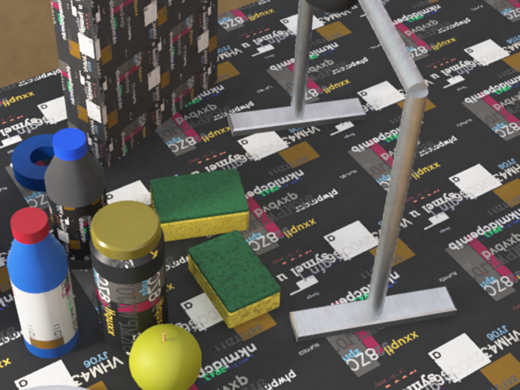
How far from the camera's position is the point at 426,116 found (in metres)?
1.151

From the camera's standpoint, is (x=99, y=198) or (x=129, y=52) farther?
(x=129, y=52)

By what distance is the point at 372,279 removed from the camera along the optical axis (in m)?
0.894

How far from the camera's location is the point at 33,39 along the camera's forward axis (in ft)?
5.227

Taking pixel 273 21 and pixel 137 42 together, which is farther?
pixel 273 21

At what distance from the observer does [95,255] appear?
0.814 m

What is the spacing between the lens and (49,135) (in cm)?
107.6

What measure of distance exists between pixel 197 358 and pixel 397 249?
0.265 m

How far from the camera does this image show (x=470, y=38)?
126.3 centimetres

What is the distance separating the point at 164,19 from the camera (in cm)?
102.8

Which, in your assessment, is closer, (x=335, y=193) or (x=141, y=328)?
(x=141, y=328)

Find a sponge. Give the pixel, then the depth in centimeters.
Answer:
(200,204), 98.9 centimeters

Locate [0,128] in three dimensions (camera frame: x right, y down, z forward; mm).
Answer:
(-298, -76, 1108)

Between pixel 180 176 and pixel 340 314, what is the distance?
22.8cm

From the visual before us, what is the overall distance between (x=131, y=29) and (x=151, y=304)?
0.299 meters

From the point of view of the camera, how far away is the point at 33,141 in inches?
42.02

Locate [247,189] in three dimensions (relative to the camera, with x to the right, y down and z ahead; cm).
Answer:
(-1.4, -0.6, 105.4)

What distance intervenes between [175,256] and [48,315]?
0.574 ft
